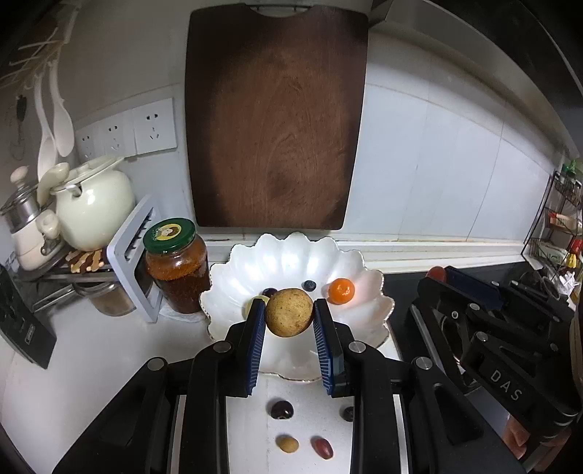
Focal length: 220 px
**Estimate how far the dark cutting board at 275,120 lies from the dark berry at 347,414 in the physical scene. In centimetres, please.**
about 41.0 centimetres

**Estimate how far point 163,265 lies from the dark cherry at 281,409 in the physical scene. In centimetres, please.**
about 24.3 centimetres

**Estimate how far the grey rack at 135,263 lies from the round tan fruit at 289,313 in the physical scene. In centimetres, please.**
about 27.8 centimetres

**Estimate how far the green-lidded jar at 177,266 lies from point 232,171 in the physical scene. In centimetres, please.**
about 16.7 centimetres

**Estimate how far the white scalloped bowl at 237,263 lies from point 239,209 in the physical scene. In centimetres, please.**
about 9.2 centimetres

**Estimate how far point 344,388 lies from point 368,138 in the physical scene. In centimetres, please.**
about 37.3 centimetres

